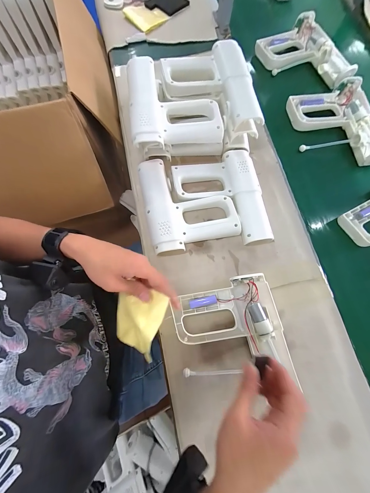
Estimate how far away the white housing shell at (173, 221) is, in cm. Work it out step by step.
Opposite edges: (159, 159), (180, 252)
Actual span ≈ 20.2 cm
Span in the image = √((180 - 159)² + (252 - 159)²) = 95 px
Focal length ≈ 200 px
Depth = focal length × actual span / span in the image = 200 × 20.2 / 95 = 42.5 cm
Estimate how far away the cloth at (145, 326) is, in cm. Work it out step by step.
Opposite edges: (151, 291), (150, 362)
Actual span ≈ 10.9 cm
Span in the image = √((151 - 150)² + (362 - 291)²) = 71 px
Depth = focal length × actual span / span in the image = 200 × 10.9 / 71 = 30.7 cm
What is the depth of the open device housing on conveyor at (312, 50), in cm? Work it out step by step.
Opposite edges: (300, 13), (352, 76)
Actual span ≈ 21.0 cm
Span in the image = √((352 - 300)² + (76 - 13)²) = 82 px
Depth = focal length × actual span / span in the image = 200 × 21.0 / 82 = 51.2 cm
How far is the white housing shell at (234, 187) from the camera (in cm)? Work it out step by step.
Opposite edges: (226, 151), (252, 243)
Actual span ≈ 19.9 cm
Span in the image = √((252 - 226)² + (243 - 151)²) = 96 px
Depth = focal length × actual span / span in the image = 200 × 19.9 / 96 = 41.5 cm
